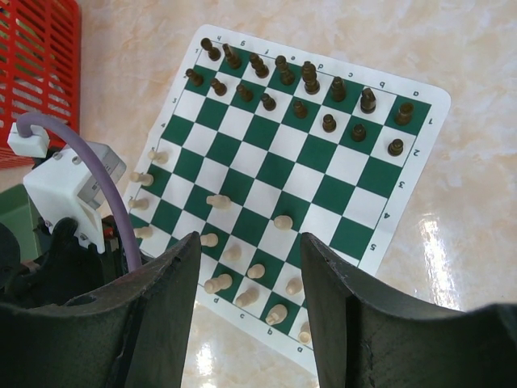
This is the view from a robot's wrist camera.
In the frame, is the board at pixel [343, 190] to the right or to the left of the smooth cream-white pawn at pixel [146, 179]? Answer in JSON.
Answer: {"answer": "right"}
moving the gripper 37 cm forward: do the fingertips end up short of the smooth cream-white pawn? Answer in JSON.
Answer: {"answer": false}
